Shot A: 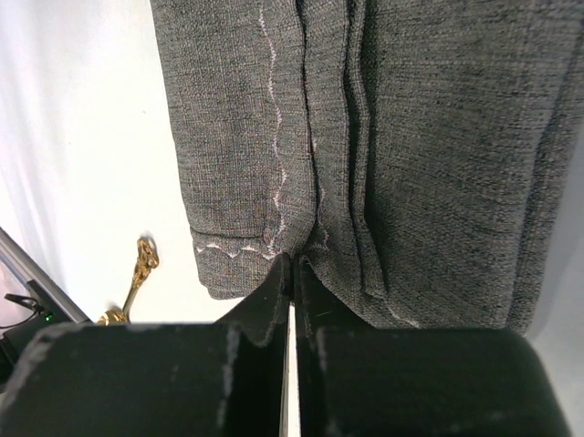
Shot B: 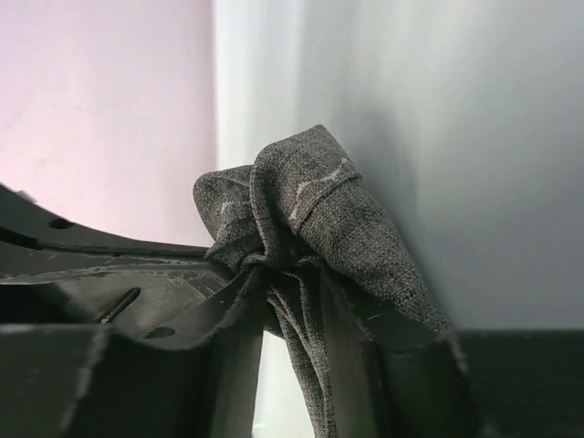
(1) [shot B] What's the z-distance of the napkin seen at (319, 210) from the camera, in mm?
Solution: 125
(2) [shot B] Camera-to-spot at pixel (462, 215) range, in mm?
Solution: 109
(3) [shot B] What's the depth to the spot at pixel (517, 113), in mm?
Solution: 87
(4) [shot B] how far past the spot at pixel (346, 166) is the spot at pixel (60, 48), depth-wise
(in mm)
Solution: 358
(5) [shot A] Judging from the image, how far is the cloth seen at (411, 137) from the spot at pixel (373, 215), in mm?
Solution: 31
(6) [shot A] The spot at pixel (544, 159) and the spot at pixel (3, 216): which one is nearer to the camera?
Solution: spot at pixel (544, 159)
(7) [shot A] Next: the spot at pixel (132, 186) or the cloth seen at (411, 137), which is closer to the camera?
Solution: cloth seen at (411, 137)
